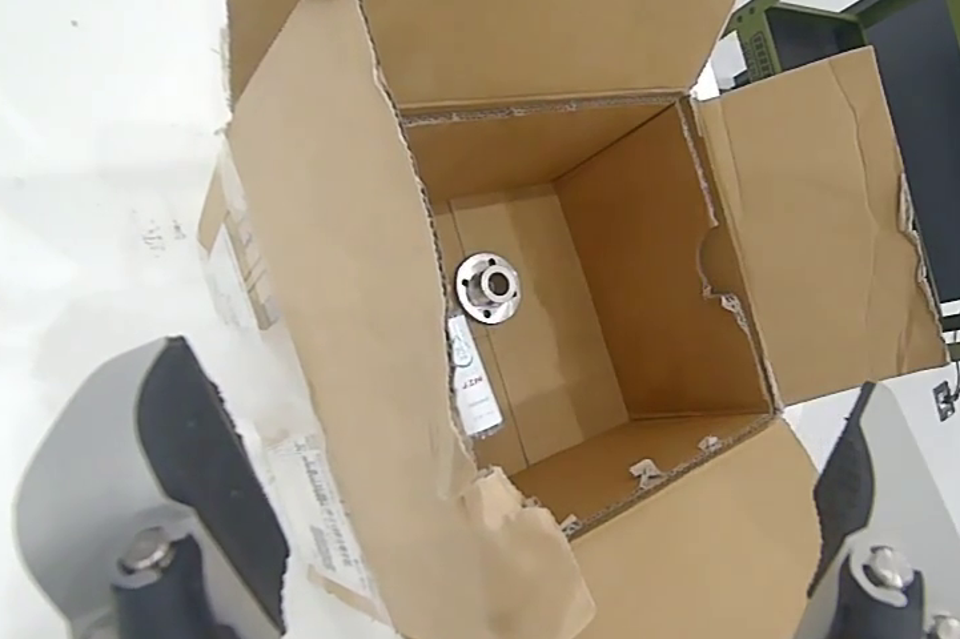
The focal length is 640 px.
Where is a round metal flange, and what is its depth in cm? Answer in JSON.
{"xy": [486, 285], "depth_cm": 49.5}
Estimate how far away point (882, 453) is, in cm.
10.2
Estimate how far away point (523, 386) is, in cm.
51.3
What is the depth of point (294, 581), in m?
0.408
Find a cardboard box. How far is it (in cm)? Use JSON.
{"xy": [723, 261], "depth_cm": 44.5}
